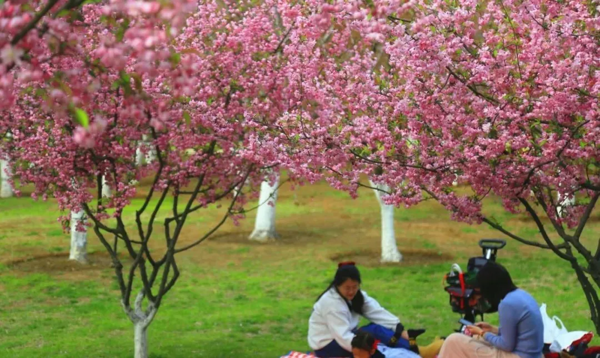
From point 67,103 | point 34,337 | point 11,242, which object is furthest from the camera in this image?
point 11,242

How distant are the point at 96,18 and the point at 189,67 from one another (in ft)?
15.9

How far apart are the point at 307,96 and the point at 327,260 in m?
10.3

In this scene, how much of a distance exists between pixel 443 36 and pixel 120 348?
21.9 feet

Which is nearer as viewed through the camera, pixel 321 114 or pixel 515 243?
pixel 321 114

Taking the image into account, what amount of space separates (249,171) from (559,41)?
12.2 feet

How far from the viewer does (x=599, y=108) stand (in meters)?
6.36

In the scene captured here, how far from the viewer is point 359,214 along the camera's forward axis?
82.0 ft

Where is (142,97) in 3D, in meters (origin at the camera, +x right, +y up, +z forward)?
(-0.77, 0.40, 4.20)

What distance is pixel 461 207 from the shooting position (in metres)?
7.46

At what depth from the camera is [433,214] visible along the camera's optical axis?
25.2 meters

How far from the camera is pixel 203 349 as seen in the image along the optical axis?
11227 millimetres

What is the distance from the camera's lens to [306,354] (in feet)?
26.3

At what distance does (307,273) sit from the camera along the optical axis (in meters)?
17.2

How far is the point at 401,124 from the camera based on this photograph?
748 cm

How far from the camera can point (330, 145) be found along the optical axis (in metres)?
7.45

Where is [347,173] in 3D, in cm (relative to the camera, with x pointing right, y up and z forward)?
(42, 5, 760)

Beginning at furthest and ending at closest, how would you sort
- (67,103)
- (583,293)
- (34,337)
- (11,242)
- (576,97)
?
(11,242), (583,293), (34,337), (576,97), (67,103)

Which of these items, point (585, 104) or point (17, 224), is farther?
point (17, 224)

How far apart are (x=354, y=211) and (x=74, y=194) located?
17.6 m

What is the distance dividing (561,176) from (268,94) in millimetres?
3331

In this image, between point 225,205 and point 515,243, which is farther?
point 225,205

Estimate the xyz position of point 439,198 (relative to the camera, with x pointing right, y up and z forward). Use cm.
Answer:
(120, -17, 741)
